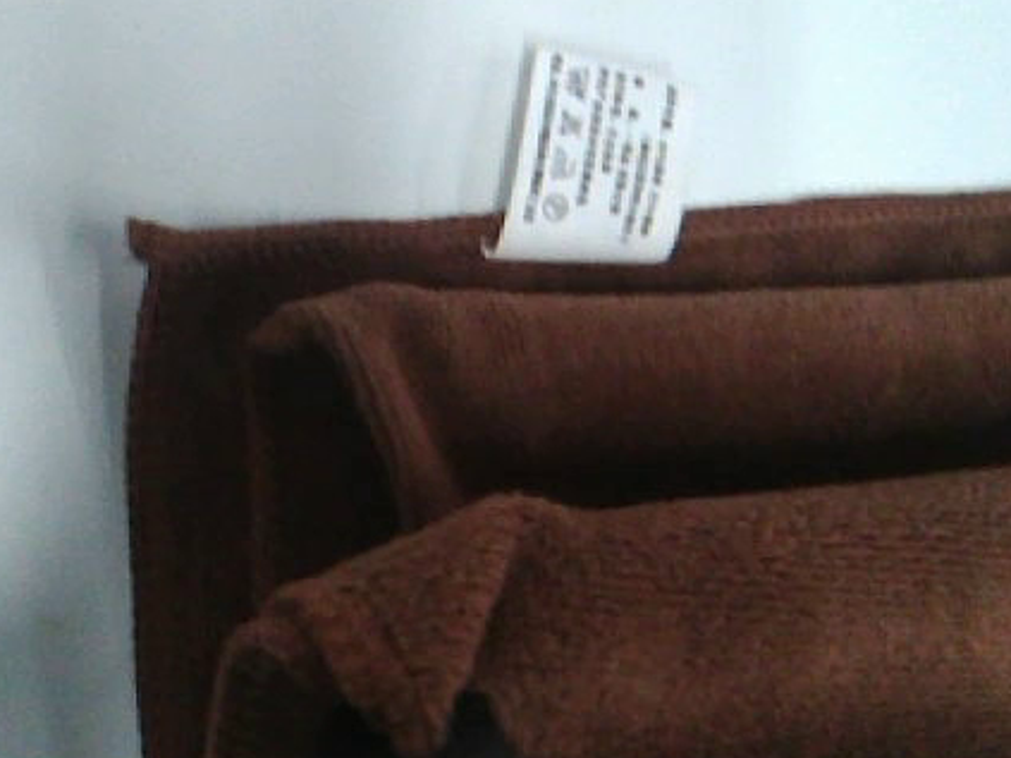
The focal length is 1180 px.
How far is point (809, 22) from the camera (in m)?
0.20
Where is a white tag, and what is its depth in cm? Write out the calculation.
Pixel: (589, 154)
Edge pixels: (579, 261), (618, 59)
Size in pixels = sqrt((618 - 579)^2 + (261 - 59)^2) = 206 px
Actual size: about 3.2 cm
Distance from the camera = focal length * actual size / size in pixels = 1180 * 3.2 / 206 = 18.3 cm
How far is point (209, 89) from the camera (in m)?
0.17
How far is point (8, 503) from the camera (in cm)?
16.6
